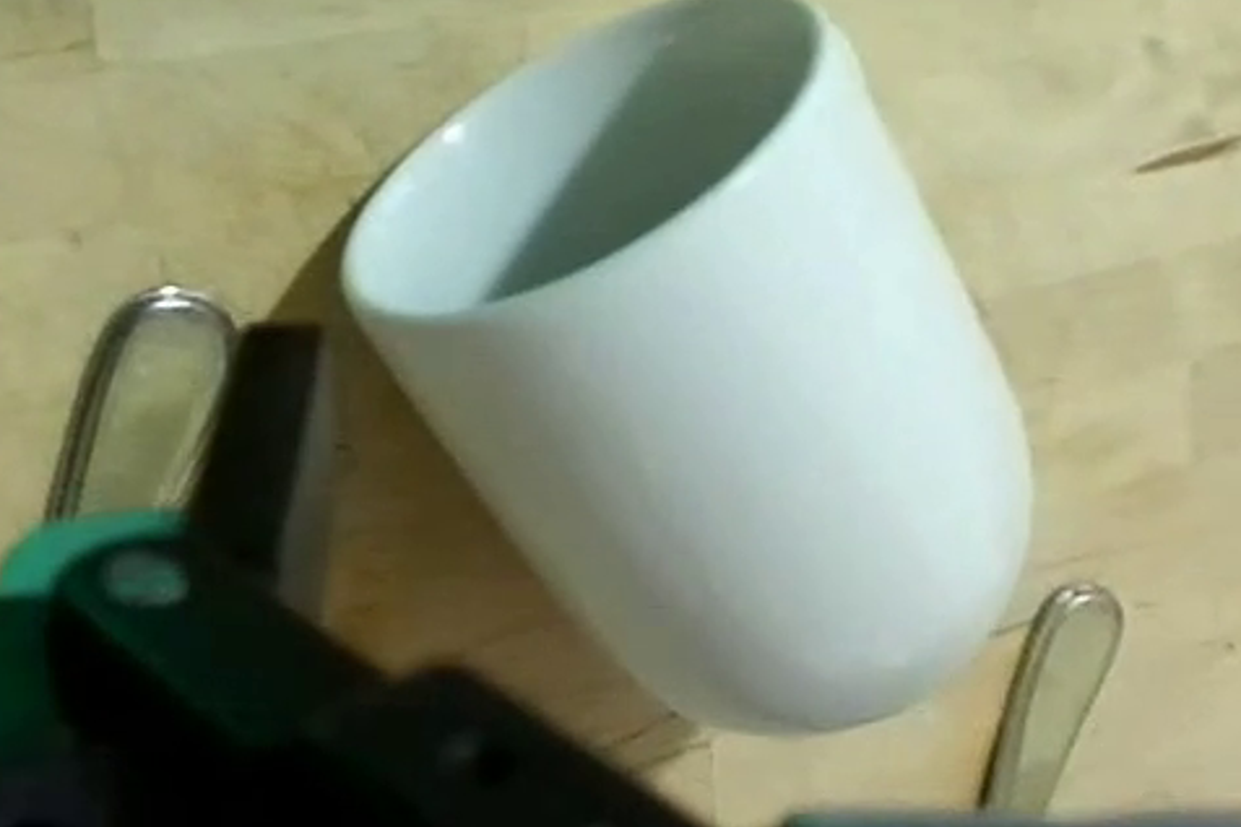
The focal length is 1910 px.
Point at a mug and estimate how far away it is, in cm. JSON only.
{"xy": [651, 276], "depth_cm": 24.8}
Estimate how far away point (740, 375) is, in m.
0.256
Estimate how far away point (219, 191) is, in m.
0.300
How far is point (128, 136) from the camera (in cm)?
29.2
